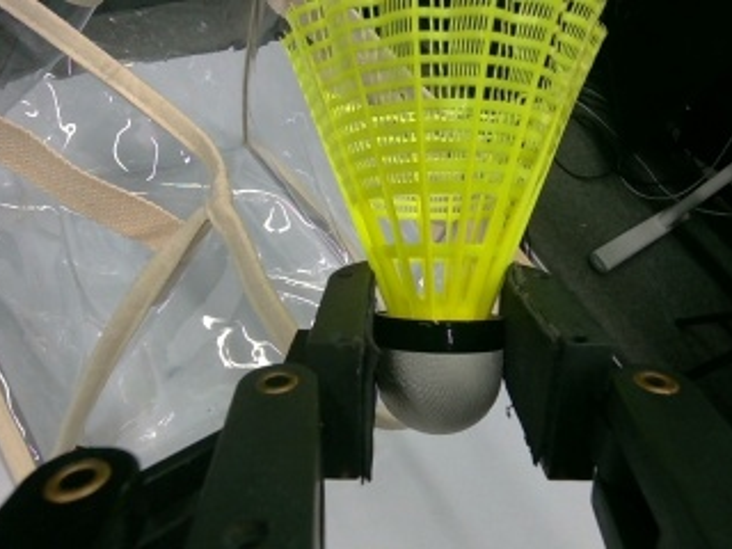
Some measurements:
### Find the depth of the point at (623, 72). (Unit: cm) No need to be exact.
Its depth is about 163 centimetres.

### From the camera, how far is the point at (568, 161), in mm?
It's roughly 1569 millimetres from the lens.

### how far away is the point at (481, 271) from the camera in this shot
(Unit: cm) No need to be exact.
9 centimetres, roughly.

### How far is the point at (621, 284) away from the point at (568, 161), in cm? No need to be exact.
It comes to 45 centimetres.

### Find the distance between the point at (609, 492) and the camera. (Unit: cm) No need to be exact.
About 7 centimetres from the camera.

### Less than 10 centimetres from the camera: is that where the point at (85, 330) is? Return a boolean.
False

